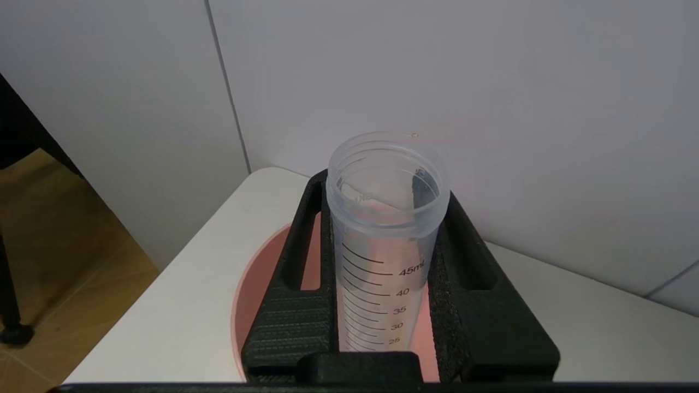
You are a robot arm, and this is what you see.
Between point <331, 30> and point <39, 244>, what's the distance? In inches, please. Number only. 56.6
Between point <559, 130> and point <344, 47>, what's the distance? In inches, please. Number only. 6.1
Between point <433, 61> and point <96, 326>, what's the distance? In inches, please. Number only. 47.1
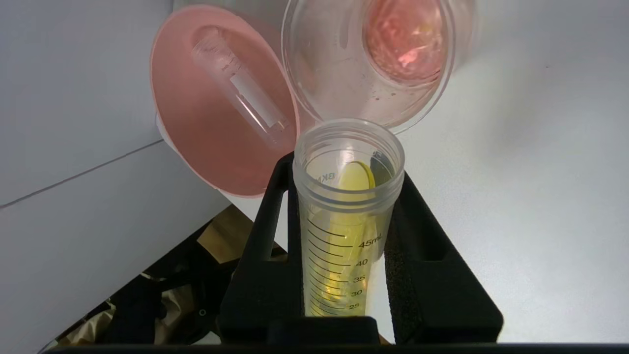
Between point <436, 79> and point <288, 141>, what's the distance? In inches, please. Number only. 5.2
Between point <163, 261> and point <200, 334>, what's the distance? In inches, please. Number only. 11.0
Between point <495, 94> and point <536, 99>, what's the distance? In inches, please. Number only. 0.9
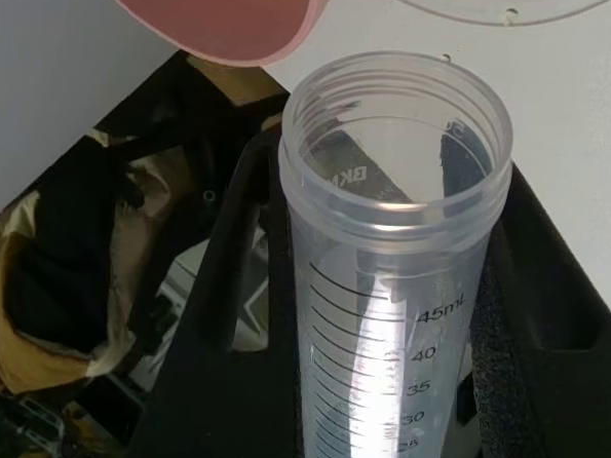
Between point <15, 304> and point <140, 193>, what's the distance? In inches, please. Number only. 9.9
Between point <126, 195> and point <426, 302>, what's the distance? In inches, please. Number only. 40.9
Between point <122, 72> and point <2, 37>, what's the distance? In inches, please. Number only. 10.1
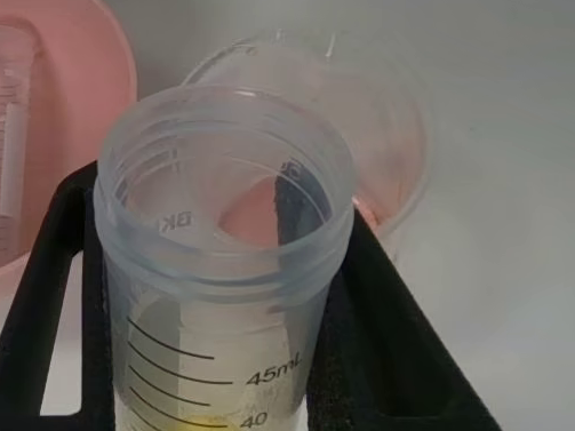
Between point <47, 38> and point <124, 61>, what's the distance? In inches, please. Number only. 2.5
Between point <373, 81> and point <212, 338>, what's the distance? In inches, please. Number only. 10.9
Between point <398, 126> and point <434, 240>, what's the distance? In inches, please. Number only. 2.2
